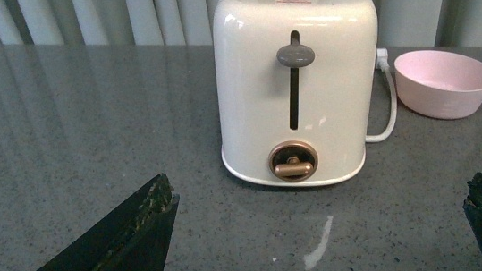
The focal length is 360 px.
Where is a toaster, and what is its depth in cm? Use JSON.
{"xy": [295, 51], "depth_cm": 22.4}
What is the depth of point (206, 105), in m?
0.445
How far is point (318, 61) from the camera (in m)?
0.245
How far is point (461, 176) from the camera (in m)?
0.330
